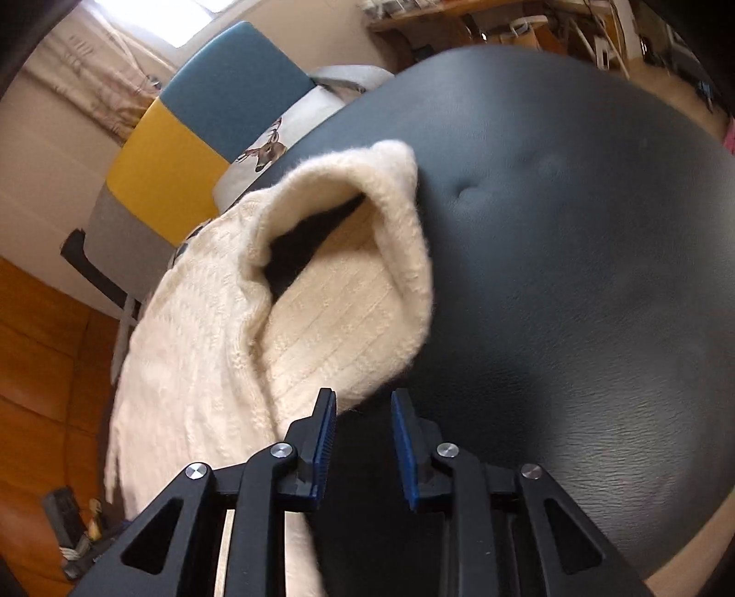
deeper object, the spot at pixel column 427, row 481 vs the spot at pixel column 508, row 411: The spot at pixel column 508, row 411.
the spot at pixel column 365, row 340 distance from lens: 145 mm.
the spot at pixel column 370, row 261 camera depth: 163 mm.
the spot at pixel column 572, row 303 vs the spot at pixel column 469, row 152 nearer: The spot at pixel column 572, row 303.
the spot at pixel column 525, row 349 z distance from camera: 104 mm.
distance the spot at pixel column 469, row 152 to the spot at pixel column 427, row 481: 194 mm.
